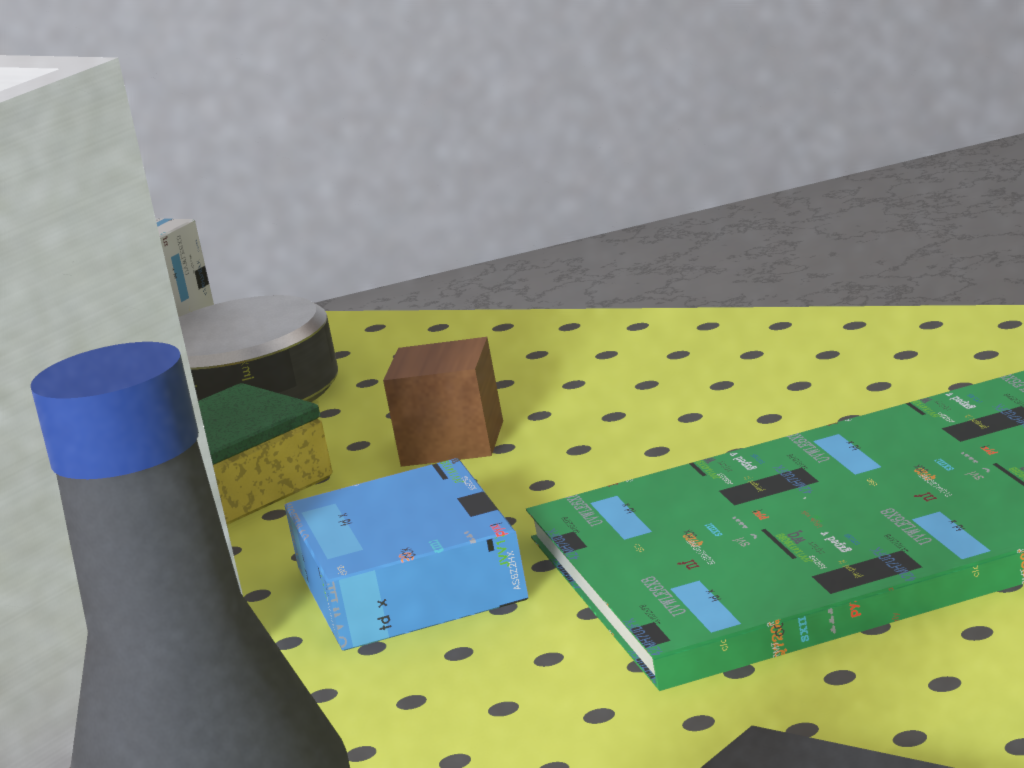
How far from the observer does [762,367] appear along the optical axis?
1115 millimetres

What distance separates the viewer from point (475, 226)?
4.257 m

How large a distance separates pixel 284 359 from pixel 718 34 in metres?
3.179

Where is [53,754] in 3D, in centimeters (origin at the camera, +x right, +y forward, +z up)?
(-15.3, 86.7, -12.3)

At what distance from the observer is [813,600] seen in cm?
86.5

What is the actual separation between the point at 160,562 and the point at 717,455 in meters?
0.508

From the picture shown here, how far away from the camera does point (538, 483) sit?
3.401 feet

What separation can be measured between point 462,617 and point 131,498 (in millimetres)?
431

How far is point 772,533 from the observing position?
0.921 meters

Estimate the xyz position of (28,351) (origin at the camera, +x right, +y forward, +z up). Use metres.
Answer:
(-0.157, 0.843, 0.011)

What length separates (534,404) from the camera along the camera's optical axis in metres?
1.122

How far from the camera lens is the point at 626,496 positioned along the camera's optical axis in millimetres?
976

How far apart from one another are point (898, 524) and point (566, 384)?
25.9 centimetres

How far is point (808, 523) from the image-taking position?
924mm

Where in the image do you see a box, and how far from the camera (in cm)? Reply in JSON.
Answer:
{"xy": [405, 553], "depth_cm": 92.2}

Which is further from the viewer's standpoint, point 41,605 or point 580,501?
point 580,501

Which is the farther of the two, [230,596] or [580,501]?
[580,501]

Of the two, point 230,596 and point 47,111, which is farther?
point 47,111
